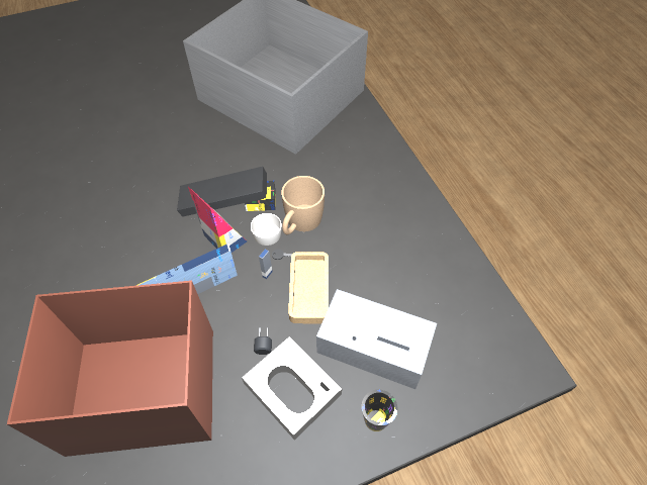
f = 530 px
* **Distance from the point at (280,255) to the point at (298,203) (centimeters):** 12.0
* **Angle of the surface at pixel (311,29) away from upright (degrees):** 0
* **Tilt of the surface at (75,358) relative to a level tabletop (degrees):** 90
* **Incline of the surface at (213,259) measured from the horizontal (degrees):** 90
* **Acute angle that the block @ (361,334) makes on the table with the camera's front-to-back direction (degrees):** 68
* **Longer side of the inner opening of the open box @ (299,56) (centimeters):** 27.2
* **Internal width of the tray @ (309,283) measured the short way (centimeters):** 5.2
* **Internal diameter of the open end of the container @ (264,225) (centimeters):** 5.4
